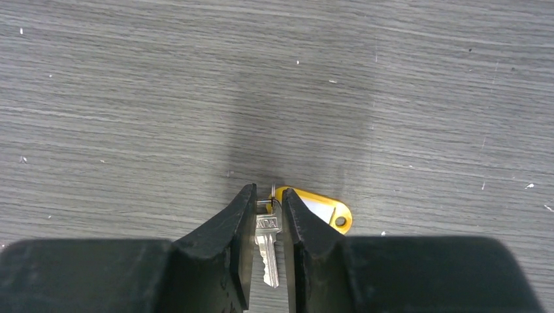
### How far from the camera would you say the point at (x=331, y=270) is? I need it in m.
Roughly 0.041 meters.

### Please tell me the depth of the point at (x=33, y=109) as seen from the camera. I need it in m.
Roughly 0.158 meters.

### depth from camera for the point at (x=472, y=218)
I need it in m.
Roughly 0.162 meters.

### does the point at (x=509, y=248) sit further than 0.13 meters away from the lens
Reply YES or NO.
YES.

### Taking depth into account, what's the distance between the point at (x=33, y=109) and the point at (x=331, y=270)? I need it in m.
Roughly 0.191 meters.

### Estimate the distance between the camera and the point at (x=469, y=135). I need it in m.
Roughly 0.158 meters.

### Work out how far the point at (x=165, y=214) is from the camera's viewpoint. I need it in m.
Roughly 0.162 meters.

